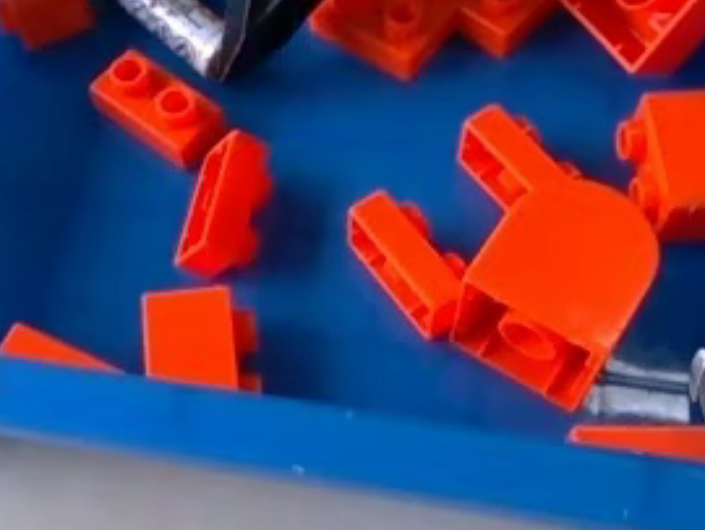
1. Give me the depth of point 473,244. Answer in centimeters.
22.2
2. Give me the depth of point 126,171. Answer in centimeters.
23.1
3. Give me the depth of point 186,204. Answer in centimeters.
22.7
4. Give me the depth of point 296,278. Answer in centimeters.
21.9
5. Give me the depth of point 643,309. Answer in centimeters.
21.6
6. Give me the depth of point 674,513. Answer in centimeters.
14.9
